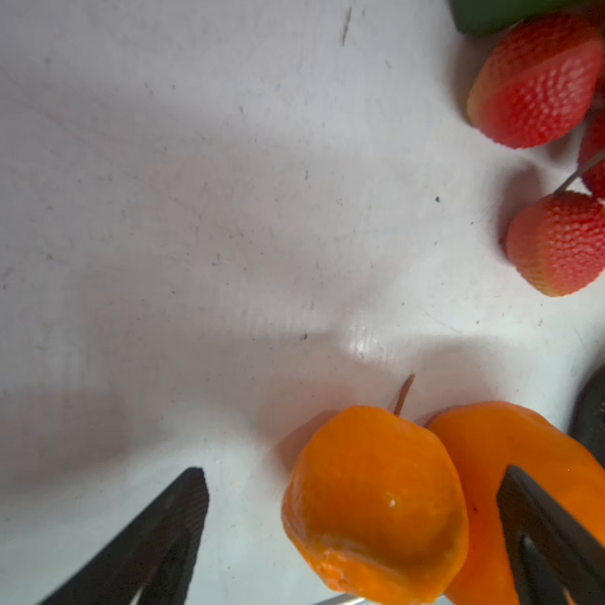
Suppose a robot labels objects in order along a horizontal pass, and the orange at (373,507) gets a later label than the strawberry at (531,93). Did it start at the right or left?
[1] left
[2] right
2
Which direction, left or right, would a camera pan that heads toward the strawberry at (531,93)?
[1] left
[2] right
2
